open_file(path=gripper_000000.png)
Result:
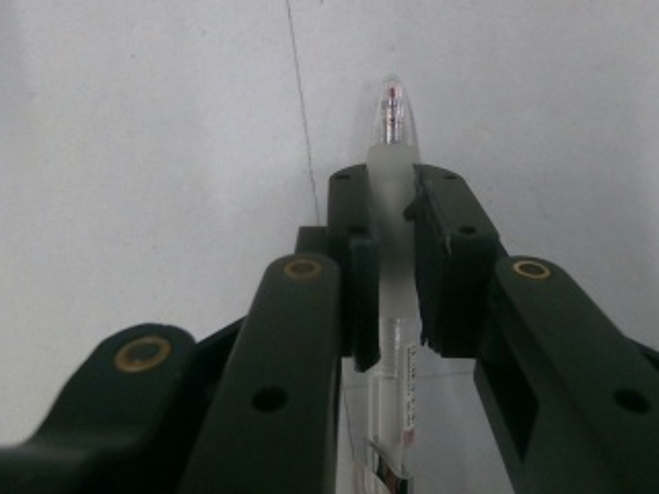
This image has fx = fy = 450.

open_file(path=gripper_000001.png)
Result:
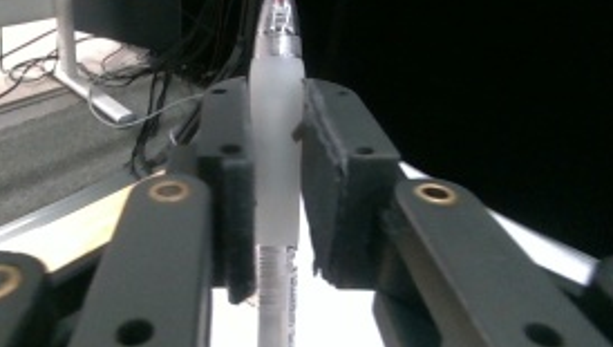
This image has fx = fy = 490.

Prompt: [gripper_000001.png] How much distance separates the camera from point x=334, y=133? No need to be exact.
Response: 0.09 meters

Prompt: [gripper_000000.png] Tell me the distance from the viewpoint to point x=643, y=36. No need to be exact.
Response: 0.10 meters

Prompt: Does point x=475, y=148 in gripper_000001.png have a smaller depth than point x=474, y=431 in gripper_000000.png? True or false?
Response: false

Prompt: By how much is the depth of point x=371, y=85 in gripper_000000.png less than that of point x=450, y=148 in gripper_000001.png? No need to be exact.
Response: 1.10 meters

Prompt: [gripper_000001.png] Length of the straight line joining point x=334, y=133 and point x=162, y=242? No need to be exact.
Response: 0.04 meters

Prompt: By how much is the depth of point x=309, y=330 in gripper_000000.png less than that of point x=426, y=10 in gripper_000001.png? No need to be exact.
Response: 1.06 meters

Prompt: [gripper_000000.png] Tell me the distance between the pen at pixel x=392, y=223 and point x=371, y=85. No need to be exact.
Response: 0.03 meters

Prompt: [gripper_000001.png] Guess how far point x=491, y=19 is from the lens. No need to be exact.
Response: 1.06 meters

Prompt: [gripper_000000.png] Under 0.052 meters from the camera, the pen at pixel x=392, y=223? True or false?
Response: false

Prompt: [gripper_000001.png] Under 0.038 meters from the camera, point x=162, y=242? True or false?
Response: false

